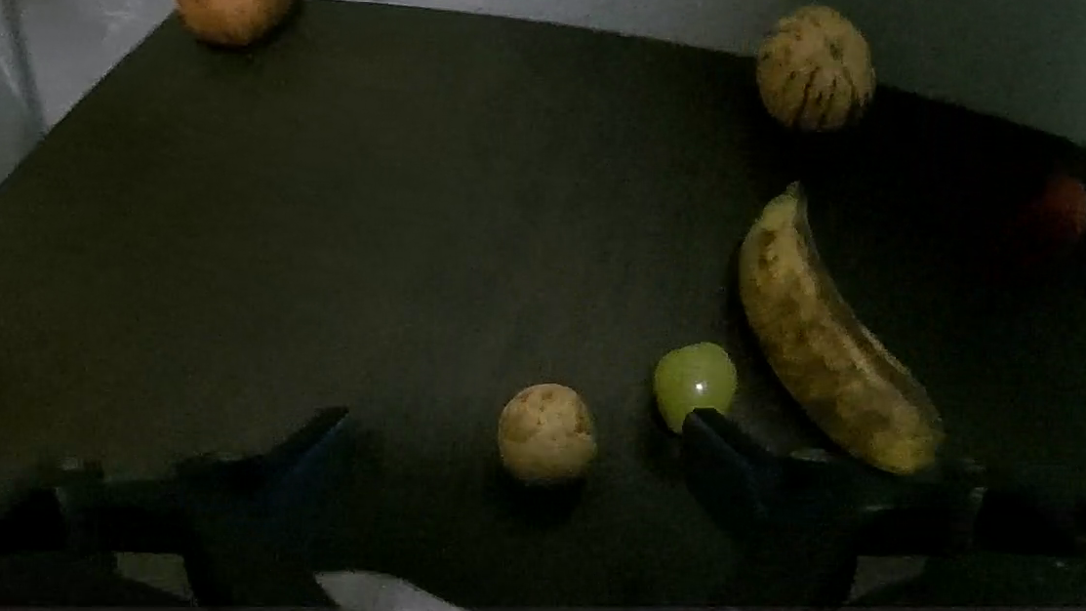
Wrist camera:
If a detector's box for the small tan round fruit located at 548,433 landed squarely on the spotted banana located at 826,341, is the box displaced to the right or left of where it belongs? right
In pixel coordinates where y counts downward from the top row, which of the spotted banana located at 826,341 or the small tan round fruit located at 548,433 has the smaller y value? the spotted banana
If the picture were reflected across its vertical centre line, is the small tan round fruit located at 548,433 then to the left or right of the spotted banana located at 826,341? right
